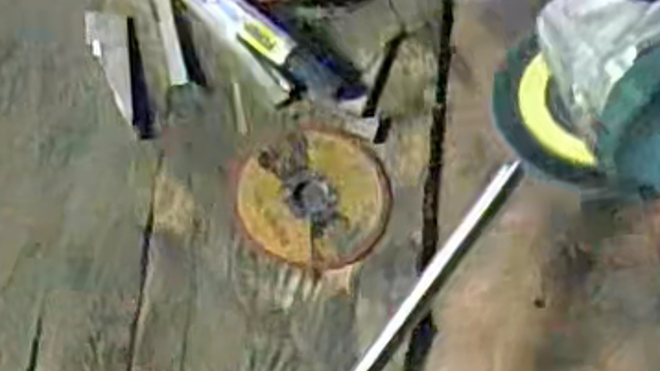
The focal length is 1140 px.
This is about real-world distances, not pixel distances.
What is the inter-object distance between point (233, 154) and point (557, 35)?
0.160 m

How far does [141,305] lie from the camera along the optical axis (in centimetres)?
50.7

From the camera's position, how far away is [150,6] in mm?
559

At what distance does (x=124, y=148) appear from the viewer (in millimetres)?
532

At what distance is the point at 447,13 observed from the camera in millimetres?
580

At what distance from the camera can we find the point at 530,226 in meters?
0.533

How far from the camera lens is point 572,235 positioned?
1.744 ft

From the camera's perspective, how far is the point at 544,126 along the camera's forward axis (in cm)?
50.9

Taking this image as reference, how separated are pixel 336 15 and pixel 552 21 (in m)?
0.126

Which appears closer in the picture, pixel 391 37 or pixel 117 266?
pixel 117 266

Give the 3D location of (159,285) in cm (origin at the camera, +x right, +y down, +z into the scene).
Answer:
(-7.6, 4.5, 51.2)

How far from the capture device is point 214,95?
0.544 m

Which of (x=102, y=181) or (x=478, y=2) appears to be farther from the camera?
(x=478, y=2)

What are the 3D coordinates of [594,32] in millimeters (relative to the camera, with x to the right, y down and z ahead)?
(104, -60, 449)

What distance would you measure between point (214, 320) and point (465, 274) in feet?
0.383

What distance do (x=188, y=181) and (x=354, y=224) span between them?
79 mm

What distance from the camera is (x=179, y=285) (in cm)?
51.3

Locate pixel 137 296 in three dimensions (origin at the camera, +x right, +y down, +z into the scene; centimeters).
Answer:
(-8.6, 4.9, 50.9)

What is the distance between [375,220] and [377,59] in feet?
0.272

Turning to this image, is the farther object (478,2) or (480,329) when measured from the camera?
(478,2)

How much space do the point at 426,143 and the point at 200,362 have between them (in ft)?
0.501
